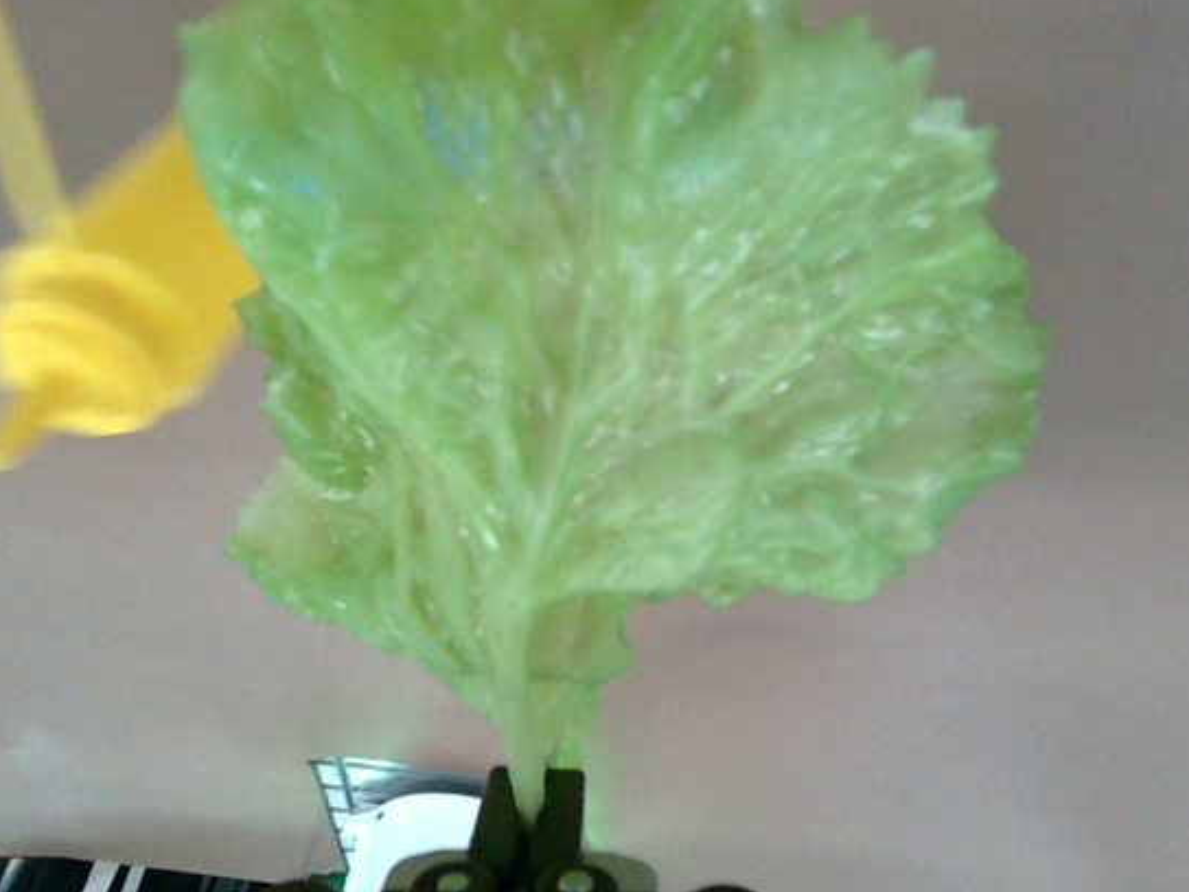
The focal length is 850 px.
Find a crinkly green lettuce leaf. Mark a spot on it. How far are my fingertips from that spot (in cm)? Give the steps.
Where the fingertips would meet: at (540, 820), depth ≈ 16.4 cm
Crinkly green lettuce leaf: at (638, 312), depth ≈ 11.3 cm
Forward = object depth - fingertip depth = 11.3 - 16.4 = -5.1 cm
Right of the fingertips ≈ 1.6 cm
Down from the fingertips ≈ -8.6 cm
Total distance = sqrt(forward^2 + right^2 + down^2) = sqrt((-5.1)^2 + 1.6^2 + (-8.6)^2) = 10.1 cm
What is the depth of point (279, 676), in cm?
53.5
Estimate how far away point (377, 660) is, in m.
0.513
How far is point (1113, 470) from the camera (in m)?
0.359
